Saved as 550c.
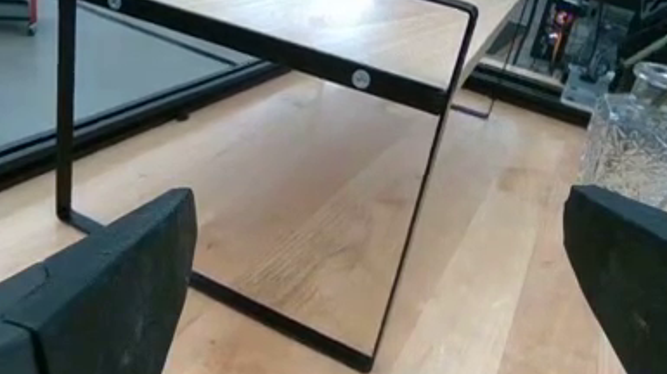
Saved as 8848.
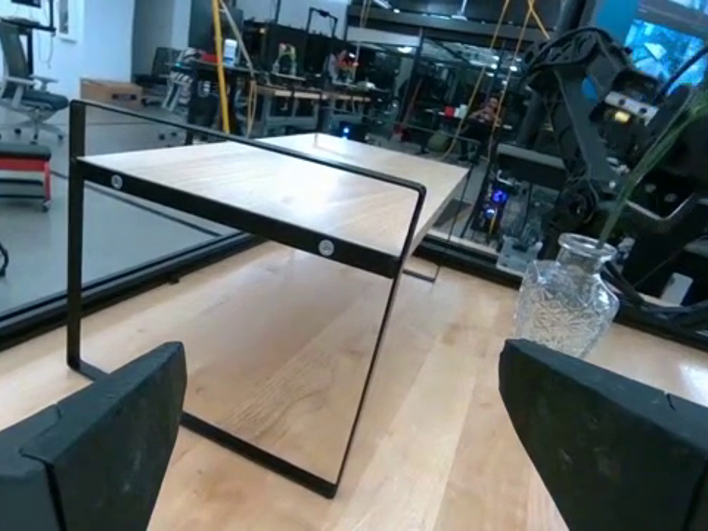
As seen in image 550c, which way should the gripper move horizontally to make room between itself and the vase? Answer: left
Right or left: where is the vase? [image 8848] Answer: right
